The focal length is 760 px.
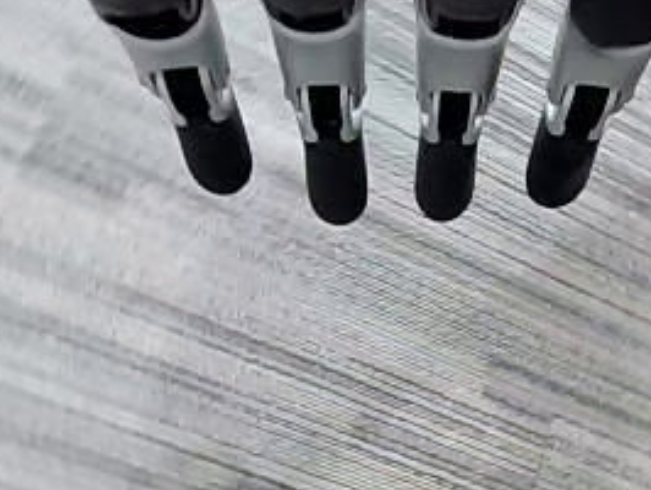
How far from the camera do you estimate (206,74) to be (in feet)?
0.478

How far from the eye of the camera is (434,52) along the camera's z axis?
0.507 ft

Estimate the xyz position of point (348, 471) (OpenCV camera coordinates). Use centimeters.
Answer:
(1.8, 17.2, 56.5)

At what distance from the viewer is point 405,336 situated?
1.970ft

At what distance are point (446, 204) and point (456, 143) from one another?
0.084 ft

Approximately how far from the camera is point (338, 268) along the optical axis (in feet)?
1.966

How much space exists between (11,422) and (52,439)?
28 millimetres

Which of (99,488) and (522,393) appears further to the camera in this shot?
(522,393)

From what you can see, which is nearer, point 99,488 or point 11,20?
point 99,488

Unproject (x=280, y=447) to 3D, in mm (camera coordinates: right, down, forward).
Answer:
(-33, 150, 557)

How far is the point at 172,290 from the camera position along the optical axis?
0.564 metres

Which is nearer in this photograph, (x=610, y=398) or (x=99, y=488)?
(x=99, y=488)

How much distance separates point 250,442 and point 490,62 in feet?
1.453

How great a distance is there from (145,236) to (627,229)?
0.413 m

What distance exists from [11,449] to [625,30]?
522 millimetres

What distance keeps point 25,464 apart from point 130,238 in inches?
6.65

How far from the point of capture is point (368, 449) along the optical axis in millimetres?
572

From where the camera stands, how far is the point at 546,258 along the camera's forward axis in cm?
64.7

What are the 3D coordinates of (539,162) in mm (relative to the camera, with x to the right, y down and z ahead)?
(51, -19, 182)

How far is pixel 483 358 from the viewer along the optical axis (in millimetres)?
612

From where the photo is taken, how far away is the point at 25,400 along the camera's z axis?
52.5 centimetres
